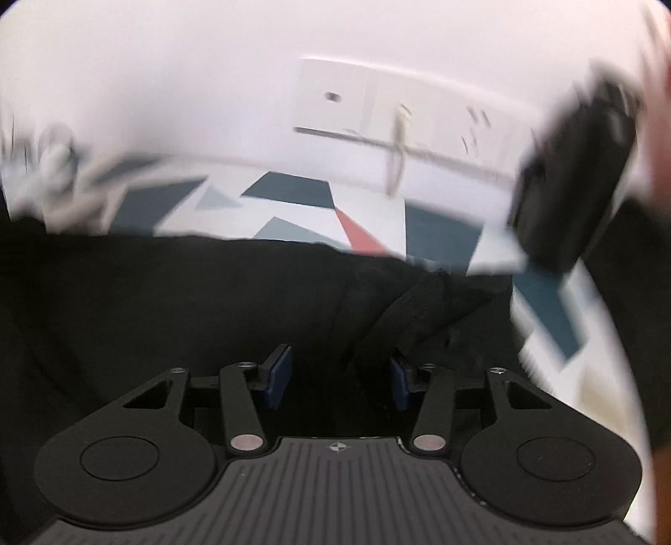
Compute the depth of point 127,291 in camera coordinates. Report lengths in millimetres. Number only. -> 191
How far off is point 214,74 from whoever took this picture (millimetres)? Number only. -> 309
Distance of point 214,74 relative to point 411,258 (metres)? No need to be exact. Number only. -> 0.33
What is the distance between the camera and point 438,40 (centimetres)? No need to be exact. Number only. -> 25
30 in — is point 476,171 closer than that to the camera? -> Yes.
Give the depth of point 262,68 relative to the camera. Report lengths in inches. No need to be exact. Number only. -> 12
